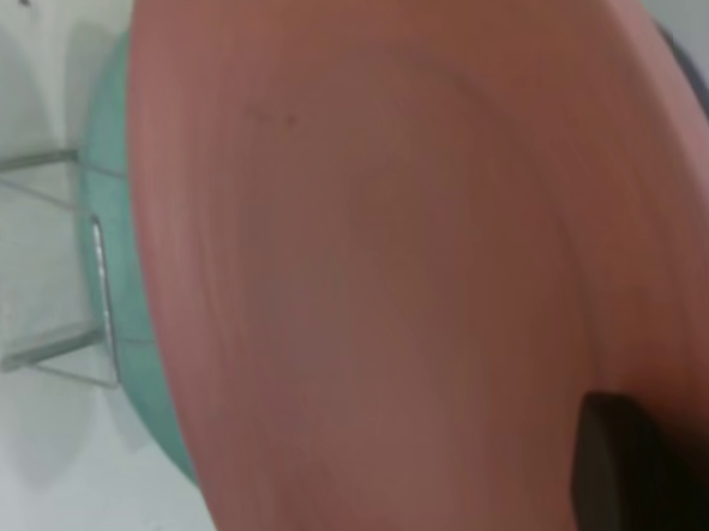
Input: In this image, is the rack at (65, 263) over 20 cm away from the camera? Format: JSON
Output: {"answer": true}
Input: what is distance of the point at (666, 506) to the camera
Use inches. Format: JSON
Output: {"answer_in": 4}
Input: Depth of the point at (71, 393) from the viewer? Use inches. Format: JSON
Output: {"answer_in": 13}
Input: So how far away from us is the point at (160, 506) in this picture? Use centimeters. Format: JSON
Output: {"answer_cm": 38}
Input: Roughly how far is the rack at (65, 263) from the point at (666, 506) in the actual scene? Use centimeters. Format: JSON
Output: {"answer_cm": 30}
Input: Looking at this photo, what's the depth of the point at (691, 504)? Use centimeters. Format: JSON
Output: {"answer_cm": 9}
